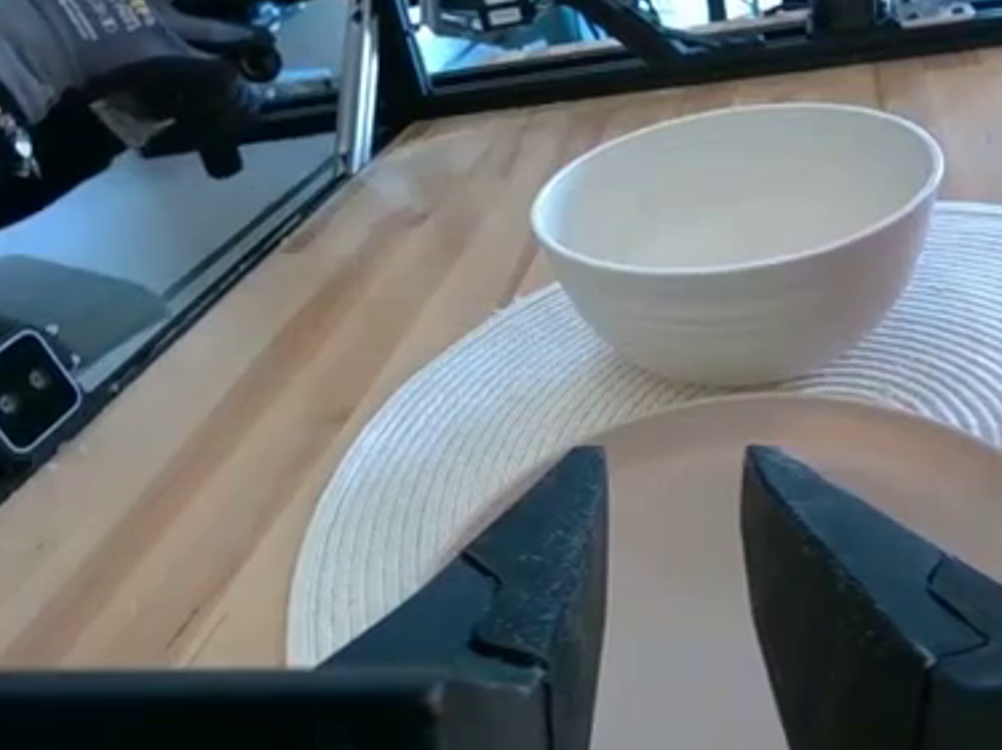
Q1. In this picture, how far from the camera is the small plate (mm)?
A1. 217 mm

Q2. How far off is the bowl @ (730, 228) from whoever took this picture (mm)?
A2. 386 mm

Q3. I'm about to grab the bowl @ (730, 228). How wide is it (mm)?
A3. 124 mm

